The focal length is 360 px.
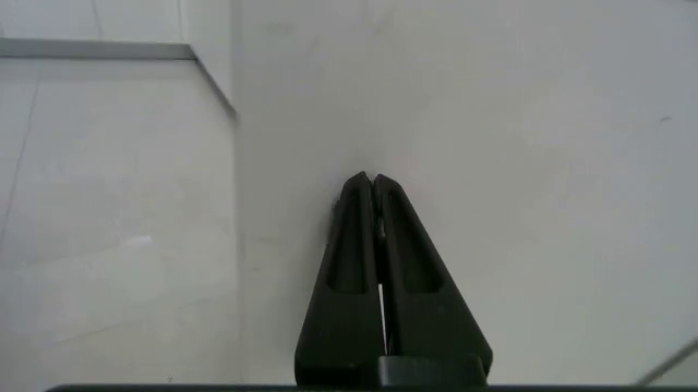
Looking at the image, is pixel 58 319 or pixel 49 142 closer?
pixel 58 319

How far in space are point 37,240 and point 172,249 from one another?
0.893 feet

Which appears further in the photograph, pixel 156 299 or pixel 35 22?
pixel 35 22

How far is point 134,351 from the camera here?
26.68 inches

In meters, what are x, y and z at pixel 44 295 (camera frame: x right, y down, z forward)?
(-0.606, 0.191, 0.688)

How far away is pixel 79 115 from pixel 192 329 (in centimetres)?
82.2

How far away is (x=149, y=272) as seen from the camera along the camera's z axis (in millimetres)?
802

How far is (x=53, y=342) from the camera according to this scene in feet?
2.096

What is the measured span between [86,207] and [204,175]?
31.6 cm

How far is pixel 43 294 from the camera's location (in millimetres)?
689

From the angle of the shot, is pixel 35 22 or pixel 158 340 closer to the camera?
pixel 158 340

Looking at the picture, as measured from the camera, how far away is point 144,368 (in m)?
0.662

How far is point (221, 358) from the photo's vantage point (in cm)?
72.0

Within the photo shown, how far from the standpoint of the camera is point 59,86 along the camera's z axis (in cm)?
117.4

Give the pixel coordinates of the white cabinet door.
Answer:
(491, 131)

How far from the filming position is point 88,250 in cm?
78.5

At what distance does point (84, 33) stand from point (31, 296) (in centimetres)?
112.1

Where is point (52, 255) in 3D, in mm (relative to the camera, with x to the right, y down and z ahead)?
(-643, 121, 751)
